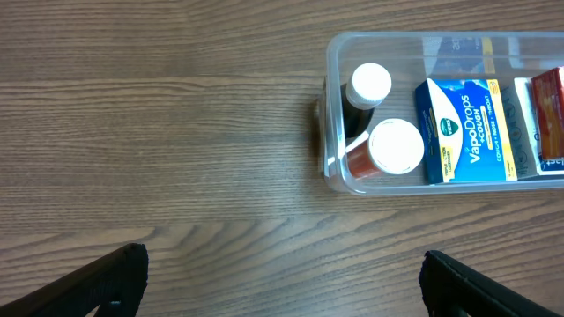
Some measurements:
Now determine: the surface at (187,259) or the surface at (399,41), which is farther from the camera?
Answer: surface at (187,259)
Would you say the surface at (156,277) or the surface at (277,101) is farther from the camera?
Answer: surface at (277,101)
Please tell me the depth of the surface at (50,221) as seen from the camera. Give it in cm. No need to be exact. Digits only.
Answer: 28
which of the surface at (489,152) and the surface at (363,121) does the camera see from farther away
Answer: surface at (489,152)
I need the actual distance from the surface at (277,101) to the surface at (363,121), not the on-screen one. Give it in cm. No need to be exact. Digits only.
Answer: 11
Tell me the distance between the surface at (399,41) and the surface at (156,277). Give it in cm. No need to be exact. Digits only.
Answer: 31
